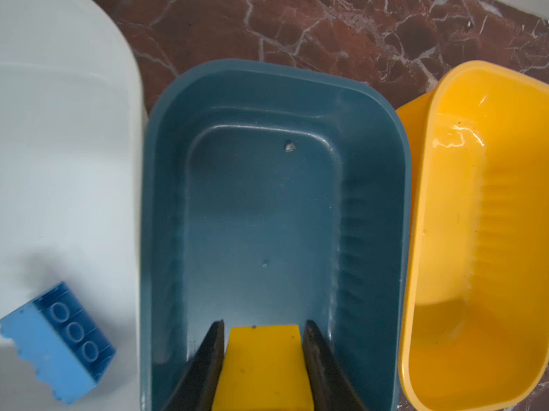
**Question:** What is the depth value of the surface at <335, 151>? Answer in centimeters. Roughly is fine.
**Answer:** The camera is 21 centimeters from the surface at <335, 151>.

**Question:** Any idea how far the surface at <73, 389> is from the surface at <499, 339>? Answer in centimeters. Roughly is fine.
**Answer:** ~35 centimeters

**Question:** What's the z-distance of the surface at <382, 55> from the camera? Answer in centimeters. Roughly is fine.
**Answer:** Depth: 22 centimeters.

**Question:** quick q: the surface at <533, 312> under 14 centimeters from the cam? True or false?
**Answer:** false

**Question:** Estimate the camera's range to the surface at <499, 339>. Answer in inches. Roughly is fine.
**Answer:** Approximately 9 inches.

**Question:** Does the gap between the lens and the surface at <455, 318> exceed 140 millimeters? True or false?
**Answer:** true

